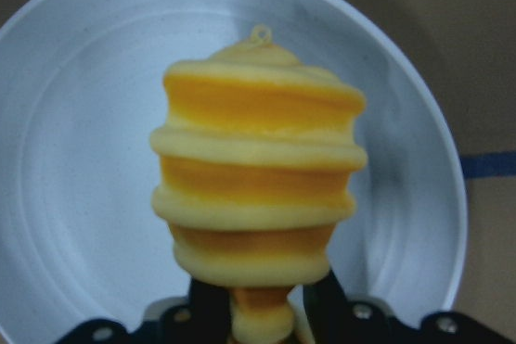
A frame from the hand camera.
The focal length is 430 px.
how much do we translate the arm in the plane at right angles to the fingers to target the bread located at [257, 178]
4 mm to the left, 49 mm up.
Is the plate located at [49, 178] on the gripper's right or left side?
Left.
How much farther forward along the approach axis is the plate located at [49, 178] than the fingertips?
About 38 mm.
Which vertical way does the arm shift, in its camera's picture, to aim straight at the plate located at [49, 178]?
Up.
Could you estimate how far the bread located at [257, 178] is from the camera?
About 107 mm.
